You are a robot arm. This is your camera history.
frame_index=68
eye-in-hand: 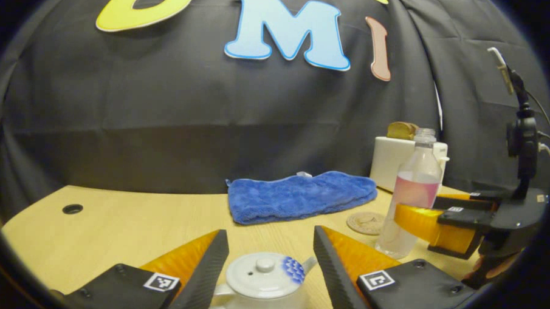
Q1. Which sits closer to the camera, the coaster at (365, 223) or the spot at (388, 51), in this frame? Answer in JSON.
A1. {"estimate": "coaster at (365, 223)"}

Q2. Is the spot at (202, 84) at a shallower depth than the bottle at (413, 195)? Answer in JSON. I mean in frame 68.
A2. {"estimate": false}

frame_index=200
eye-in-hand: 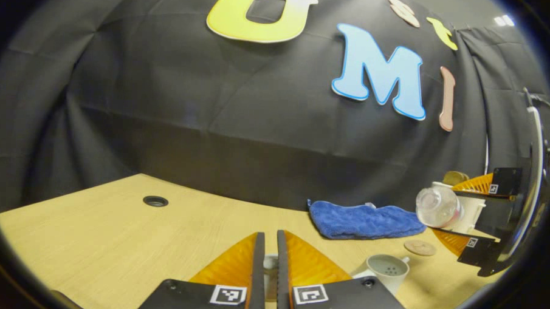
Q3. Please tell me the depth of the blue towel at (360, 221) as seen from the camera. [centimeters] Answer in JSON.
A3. {"estimate_cm": 43.7}

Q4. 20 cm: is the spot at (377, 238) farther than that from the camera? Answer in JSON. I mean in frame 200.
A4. {"estimate": true}

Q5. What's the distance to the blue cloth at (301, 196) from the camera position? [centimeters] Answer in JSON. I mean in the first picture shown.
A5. {"estimate_cm": 42.8}

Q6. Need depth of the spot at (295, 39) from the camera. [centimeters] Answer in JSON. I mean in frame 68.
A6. {"estimate_cm": 47.0}

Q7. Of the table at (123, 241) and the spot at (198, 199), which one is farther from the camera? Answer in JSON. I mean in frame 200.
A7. {"estimate": "spot at (198, 199)"}

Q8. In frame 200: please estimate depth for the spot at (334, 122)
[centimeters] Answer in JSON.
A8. {"estimate_cm": 52.8}

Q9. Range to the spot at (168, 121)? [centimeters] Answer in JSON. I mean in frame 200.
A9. {"estimate_cm": 46.5}

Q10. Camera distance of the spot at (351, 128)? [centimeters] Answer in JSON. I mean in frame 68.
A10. {"estimate_cm": 57.5}

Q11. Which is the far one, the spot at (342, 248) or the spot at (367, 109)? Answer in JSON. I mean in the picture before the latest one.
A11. {"estimate": "spot at (367, 109)"}

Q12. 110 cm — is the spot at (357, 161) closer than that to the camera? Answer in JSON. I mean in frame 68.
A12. {"estimate": true}

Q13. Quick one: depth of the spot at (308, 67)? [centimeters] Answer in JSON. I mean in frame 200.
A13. {"estimate_cm": 50.6}

